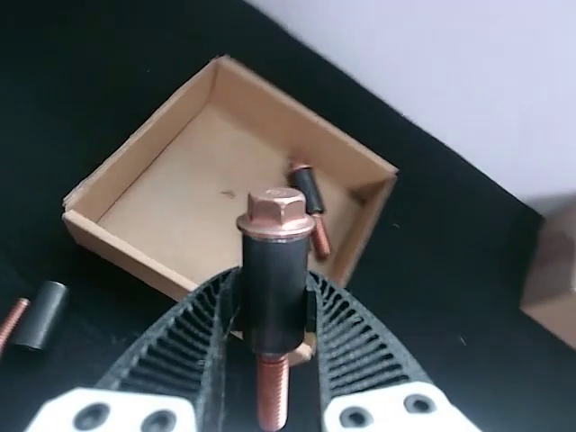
What's the depth to the cardboard box at [157, 211]? Reply in plain English.
=> I'd say 27.8 cm.
Estimate the dark metal sleeve at [32, 333]'s real width, not how big it looks in the image. Reply in plain English.
=> I'd put it at 1.7 cm.
what is distance of the dark metal sleeve at [32, 333] to the camera
Reply in plain English.
=> Around 21.5 cm.
